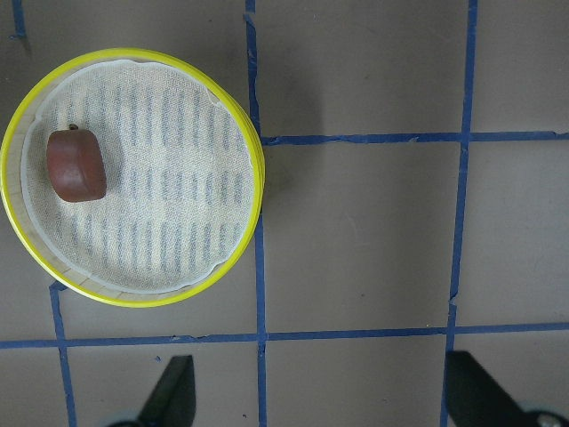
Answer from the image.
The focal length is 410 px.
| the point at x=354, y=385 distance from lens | 52.7 cm |
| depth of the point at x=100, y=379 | 51.5 cm |
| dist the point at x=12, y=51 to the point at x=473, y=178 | 52.6 cm |
